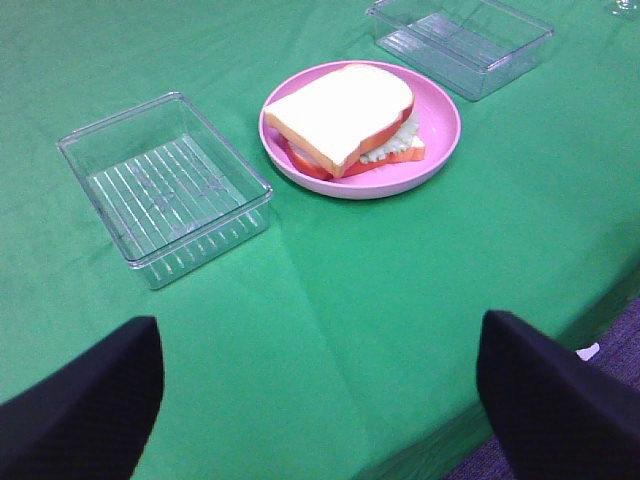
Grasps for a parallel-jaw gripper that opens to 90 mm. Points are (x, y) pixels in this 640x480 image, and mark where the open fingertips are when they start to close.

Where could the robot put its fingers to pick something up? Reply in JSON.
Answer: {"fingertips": [[207, 180], [265, 164]]}

